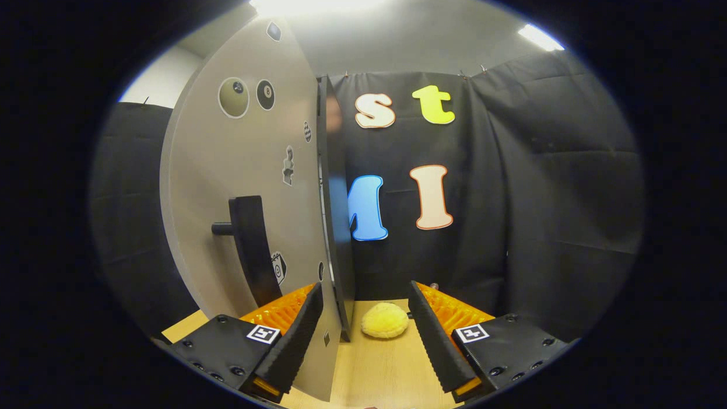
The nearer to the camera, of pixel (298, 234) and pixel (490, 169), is pixel (298, 234).
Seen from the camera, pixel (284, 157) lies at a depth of 26.1 centimeters.
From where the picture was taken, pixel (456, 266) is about 74.5 centimeters away.
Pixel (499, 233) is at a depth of 67.5 centimeters.
